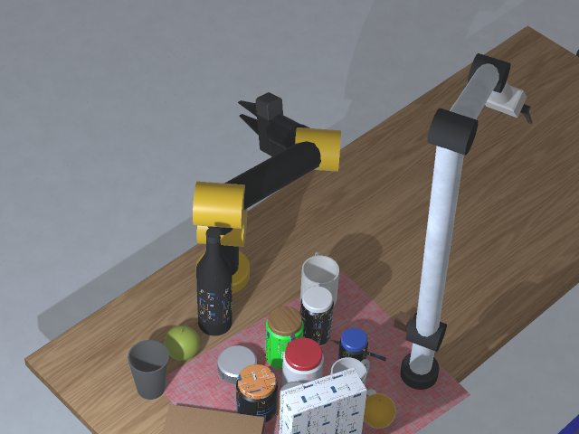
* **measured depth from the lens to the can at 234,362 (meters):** 2.75
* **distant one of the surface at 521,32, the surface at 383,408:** surface at 521,32
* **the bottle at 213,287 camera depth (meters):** 2.72
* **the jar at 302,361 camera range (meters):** 2.63
